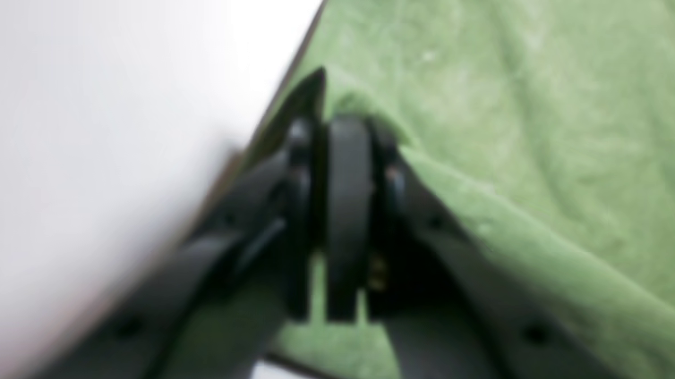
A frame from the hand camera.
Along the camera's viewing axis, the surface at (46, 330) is 13.3 cm out.
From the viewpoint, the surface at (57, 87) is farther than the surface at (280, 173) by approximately 3.4 cm.
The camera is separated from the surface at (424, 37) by 16.4 cm.
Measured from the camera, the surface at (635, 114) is 19.1 cm away.
